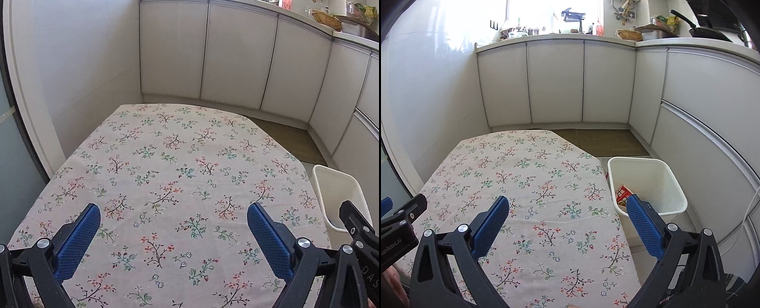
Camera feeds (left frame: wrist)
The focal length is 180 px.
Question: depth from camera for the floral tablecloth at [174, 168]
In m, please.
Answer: The camera is 0.391 meters from the floral tablecloth at [174, 168].

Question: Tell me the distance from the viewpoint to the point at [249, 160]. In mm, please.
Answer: It's 437 millimeters away.

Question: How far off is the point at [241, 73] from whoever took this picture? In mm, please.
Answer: Around 987 millimeters.

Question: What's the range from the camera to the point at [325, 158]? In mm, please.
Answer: Somewhere near 897 millimeters.

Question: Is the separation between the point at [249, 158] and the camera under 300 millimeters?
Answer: No

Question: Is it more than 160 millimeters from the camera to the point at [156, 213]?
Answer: Yes

